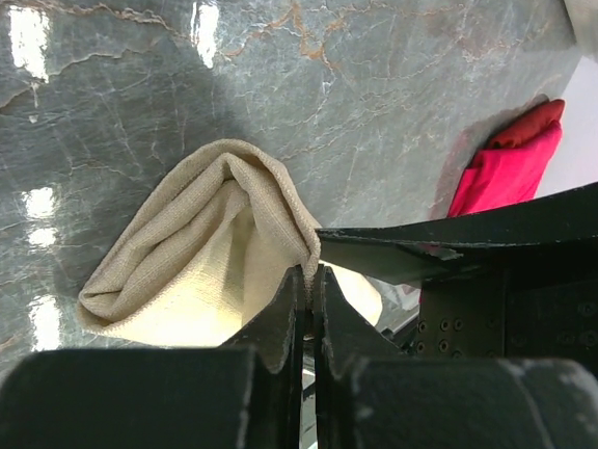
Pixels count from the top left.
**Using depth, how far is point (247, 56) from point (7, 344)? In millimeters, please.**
Looks like 138 millimeters.

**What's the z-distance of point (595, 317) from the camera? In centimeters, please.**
Roughly 13.1 centimeters from the viewpoint.

